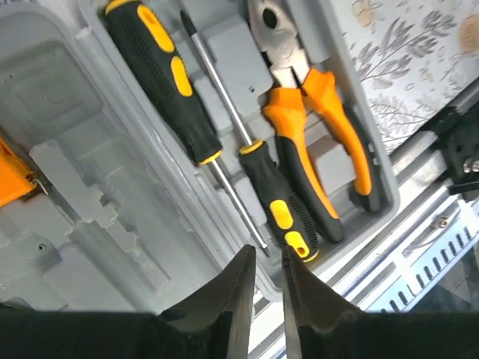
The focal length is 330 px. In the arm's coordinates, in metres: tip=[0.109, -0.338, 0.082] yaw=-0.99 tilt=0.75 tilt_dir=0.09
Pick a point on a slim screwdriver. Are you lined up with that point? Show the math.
Slim screwdriver: at (142, 40)
Spot straight below the gripper: (232, 222)
Offset right in the image ≈ -0.042 m
Offset up in the image ≈ 0.093 m
Image right, in the arm's axes = (cos(yaw), sin(yaw)) = (cos(-0.99), sin(-0.99)) = (0.549, -0.836)
Image up, in the arm's axes = (-sin(yaw), cos(yaw)) = (0.836, 0.549)
Move = offset right × image right + offset up × image up = -0.042 × (0.549, -0.836) + 0.093 × (0.836, 0.549) = (0.055, 0.086) m
New position = tip + move = (0.109, -0.338) + (0.055, 0.086) = (0.164, -0.252) m
Distance to move = √(0.055² + 0.086²) = 0.102 m
Lined up (within 0.02 m)? 0.102 ≥ 0.02, so no
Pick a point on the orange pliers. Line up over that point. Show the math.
Orange pliers: at (304, 85)
Spot straight below the gripper: (232, 222)
Offset right in the image ≈ 0.044 m
Offset up in the image ≈ 0.079 m
Image right, in the arm's axes = (cos(yaw), sin(yaw)) = (cos(-0.99), sin(-0.99)) = (0.549, -0.836)
Image up, in the arm's axes = (-sin(yaw), cos(yaw)) = (0.836, 0.549)
Move = offset right × image right + offset up × image up = 0.044 × (0.549, -0.836) + 0.079 × (0.836, 0.549) = (0.090, 0.007) m
New position = tip + move = (0.109, -0.338) + (0.090, 0.007) = (0.199, -0.331) m
Distance to move = √(0.090² + 0.007²) = 0.090 m
Lined up already (within 0.02 m)? 0.090 ≥ 0.02, so no
